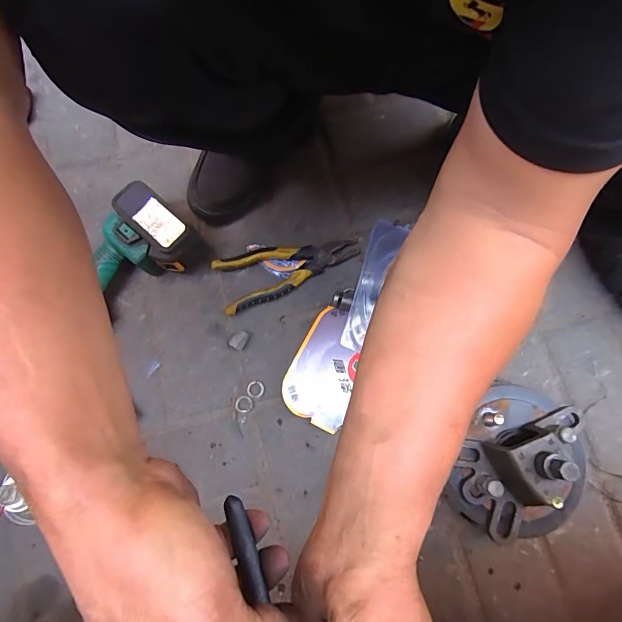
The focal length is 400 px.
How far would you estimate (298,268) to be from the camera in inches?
21.86

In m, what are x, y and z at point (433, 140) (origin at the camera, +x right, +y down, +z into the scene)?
(0.183, -0.254, 0.602)

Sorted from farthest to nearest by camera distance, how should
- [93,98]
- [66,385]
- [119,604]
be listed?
[93,98], [66,385], [119,604]

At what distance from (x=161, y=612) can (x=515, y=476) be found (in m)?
0.412

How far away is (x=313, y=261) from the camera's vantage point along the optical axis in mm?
542

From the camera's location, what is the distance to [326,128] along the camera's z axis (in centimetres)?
60.0

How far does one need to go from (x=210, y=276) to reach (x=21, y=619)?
1.467 feet

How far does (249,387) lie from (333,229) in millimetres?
248

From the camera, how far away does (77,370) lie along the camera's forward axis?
0.184m

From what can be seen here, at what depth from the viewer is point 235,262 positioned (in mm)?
529

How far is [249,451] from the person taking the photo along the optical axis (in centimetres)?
50.0

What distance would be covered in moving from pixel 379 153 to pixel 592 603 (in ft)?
2.067

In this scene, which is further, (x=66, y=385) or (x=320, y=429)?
(x=320, y=429)

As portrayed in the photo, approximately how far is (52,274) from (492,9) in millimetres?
261

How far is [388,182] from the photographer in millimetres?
585

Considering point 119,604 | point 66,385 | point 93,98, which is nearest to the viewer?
point 119,604

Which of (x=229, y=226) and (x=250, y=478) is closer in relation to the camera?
(x=250, y=478)

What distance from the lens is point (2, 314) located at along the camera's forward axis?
0.549 ft

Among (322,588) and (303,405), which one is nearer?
(322,588)

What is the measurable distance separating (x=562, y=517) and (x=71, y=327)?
512mm

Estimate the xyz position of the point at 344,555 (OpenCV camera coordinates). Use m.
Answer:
(0.018, 0.132, 0.217)

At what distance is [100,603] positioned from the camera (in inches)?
5.73

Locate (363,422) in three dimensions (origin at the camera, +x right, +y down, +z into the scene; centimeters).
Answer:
(3.1, 6.6, 23.8)
